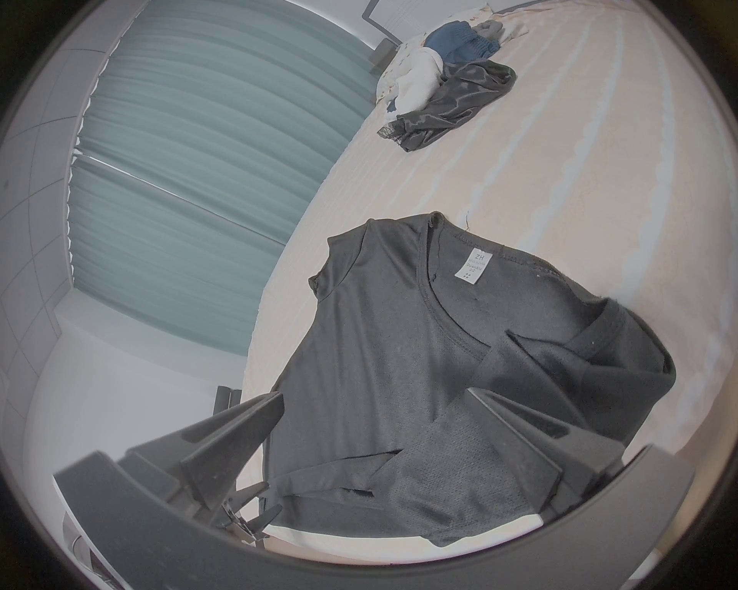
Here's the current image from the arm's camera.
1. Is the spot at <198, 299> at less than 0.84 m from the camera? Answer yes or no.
No.
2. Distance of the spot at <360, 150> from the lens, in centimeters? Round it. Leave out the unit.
67
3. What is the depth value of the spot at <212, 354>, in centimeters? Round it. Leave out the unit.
205
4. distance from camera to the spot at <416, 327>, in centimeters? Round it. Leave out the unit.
18
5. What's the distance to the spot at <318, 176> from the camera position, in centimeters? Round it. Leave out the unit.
138
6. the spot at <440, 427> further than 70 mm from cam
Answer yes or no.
Yes.
